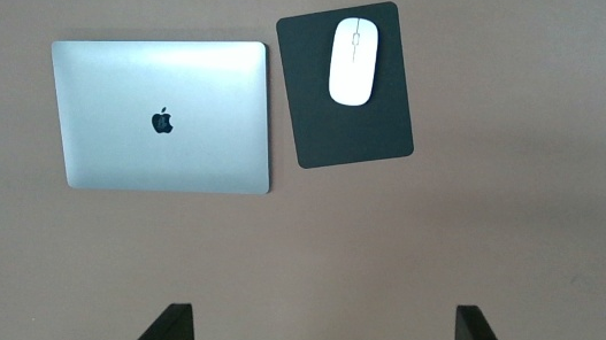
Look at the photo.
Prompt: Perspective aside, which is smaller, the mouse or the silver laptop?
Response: The mouse

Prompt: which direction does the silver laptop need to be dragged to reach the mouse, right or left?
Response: Right

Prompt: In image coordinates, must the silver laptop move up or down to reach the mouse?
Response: Up

